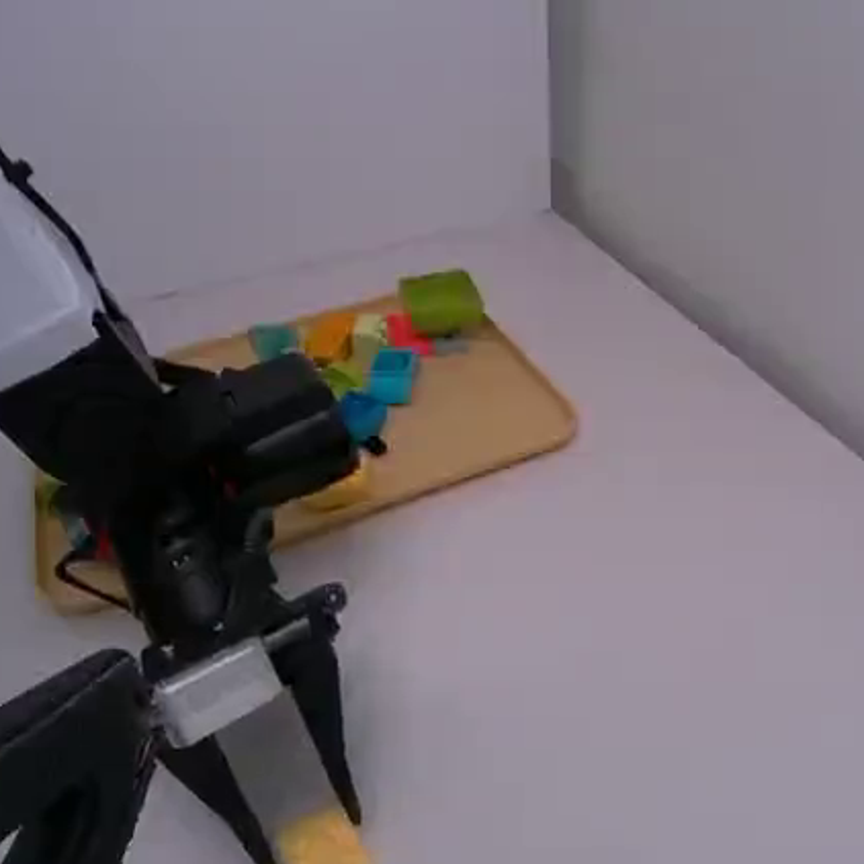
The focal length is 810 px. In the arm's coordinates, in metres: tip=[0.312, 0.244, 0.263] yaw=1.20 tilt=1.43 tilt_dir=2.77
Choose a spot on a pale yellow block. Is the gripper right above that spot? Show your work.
Pale yellow block: pixel (318, 846)
Spot straight below the gripper: below the picture
Gap right in the picture ≈ -0.102 m
Gap up in the picture ≈ 0.125 m
Picture right, in the arm's axes = (cos(yaw), sin(yaw)) = (cos(1.20), sin(1.20)) = (0.362, 0.932)
Picture up, in the arm's axes = (-sin(yaw), cos(yaw)) = (-0.932, 0.362)
Move = gap right · picture right + gap up · picture up = -0.102 · (0.362, 0.932) + 0.125 · (-0.932, 0.362) = (-0.153, -0.050) m
New position = tip + move = (0.312, 0.244) + (-0.153, -0.050) = (0.159, 0.194) m
Distance to move = √((-0.153)² + (-0.050)²) = 0.161 m
Lined up (within 0.02 m)? 0.161 ≥ 0.02, so no
